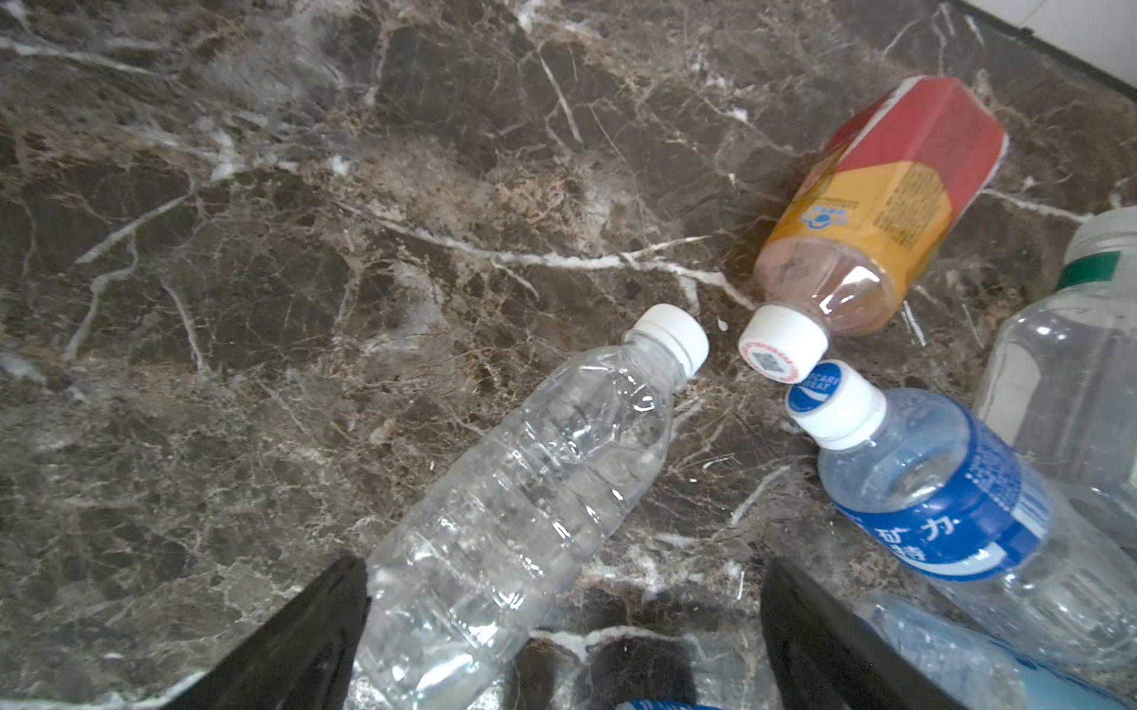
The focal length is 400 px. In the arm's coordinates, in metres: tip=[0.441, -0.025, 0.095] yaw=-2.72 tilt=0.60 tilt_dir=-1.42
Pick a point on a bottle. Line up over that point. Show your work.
Bottle: at (475, 563)
Where the gripper would land: (540, 535)
Offset right in the image ≈ -0.020 m
Offset up in the image ≈ -0.006 m
Image right, in the arm's axes = (cos(yaw), sin(yaw)) = (cos(-2.72), sin(-2.72)) = (-0.912, -0.409)
Image up, in the arm's axes = (-sin(yaw), cos(yaw)) = (0.409, -0.912)
Move = offset right × image right + offset up × image up = -0.020 × (-0.912, -0.409) + (-0.006) × (0.409, -0.912) = (0.016, 0.014) m
Target = tip + move = (0.441, -0.025) + (0.016, 0.014) = (0.457, -0.011) m
Distance to move = √(0.016² + 0.014²) = 0.021 m
Lined up to begin with (within 0.02 m)? 0.021 ≥ 0.02, so no
